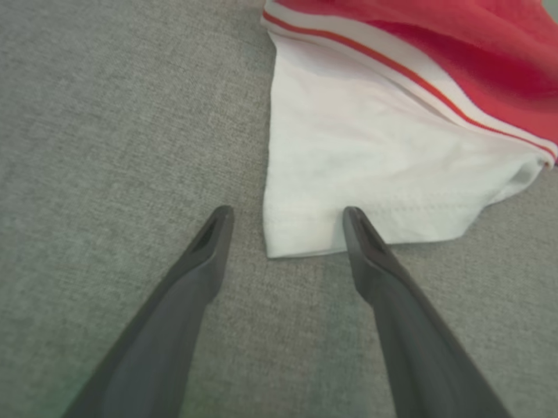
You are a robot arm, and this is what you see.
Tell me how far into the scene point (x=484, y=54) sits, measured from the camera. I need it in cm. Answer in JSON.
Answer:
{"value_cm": 12.9}
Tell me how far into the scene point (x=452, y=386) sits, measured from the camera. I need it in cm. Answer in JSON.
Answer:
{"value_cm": 5.3}
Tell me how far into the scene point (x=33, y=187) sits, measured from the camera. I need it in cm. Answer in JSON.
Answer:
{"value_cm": 8.5}
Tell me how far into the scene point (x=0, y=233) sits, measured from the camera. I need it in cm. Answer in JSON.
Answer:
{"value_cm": 7.9}
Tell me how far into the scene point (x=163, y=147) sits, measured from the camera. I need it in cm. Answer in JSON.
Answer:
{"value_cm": 9.9}
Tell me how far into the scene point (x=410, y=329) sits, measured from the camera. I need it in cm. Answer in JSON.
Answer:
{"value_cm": 6.5}
